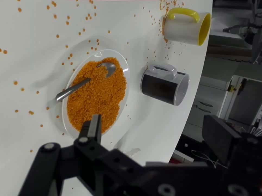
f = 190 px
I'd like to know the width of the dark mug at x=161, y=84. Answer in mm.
127 millimetres
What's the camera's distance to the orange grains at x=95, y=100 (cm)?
36.1 centimetres
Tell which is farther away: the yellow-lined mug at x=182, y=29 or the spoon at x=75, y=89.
The yellow-lined mug
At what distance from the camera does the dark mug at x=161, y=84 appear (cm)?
46.8 centimetres
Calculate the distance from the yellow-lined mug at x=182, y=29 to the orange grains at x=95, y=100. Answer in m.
0.300 metres
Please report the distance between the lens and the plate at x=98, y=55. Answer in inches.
12.9 inches
